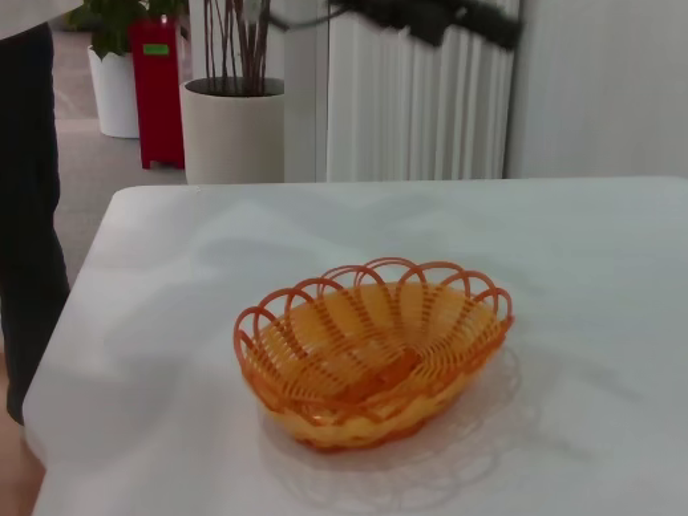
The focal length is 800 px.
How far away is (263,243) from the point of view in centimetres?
66.7

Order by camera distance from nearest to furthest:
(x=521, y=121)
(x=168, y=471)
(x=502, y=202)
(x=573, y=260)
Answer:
(x=168, y=471), (x=573, y=260), (x=502, y=202), (x=521, y=121)

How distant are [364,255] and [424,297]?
153 millimetres

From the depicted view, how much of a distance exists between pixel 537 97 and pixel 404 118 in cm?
35.2

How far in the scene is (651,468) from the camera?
395 mm

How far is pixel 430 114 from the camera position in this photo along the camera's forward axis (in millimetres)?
2035

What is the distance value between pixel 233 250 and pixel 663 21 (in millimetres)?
873

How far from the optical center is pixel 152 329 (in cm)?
52.6

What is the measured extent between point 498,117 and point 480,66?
140 mm

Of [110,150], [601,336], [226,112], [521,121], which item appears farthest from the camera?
[110,150]

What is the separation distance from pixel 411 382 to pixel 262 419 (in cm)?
8.7

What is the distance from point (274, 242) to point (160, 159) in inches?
108.06

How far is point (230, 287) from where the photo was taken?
0.59m

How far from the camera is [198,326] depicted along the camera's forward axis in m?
0.53

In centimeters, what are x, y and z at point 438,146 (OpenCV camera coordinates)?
(24.5, -28.8, 206.8)

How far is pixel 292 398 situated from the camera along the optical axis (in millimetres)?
383

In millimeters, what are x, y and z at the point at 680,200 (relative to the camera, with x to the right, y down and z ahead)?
(328, -56, 780)

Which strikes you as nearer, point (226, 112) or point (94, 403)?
point (94, 403)

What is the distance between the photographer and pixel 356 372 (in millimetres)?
469

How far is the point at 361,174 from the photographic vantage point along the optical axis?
2091 mm

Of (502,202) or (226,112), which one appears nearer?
(502,202)

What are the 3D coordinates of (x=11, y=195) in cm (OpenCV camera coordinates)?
(-52.3, -9.8, 129.5)

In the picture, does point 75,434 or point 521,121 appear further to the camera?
point 521,121
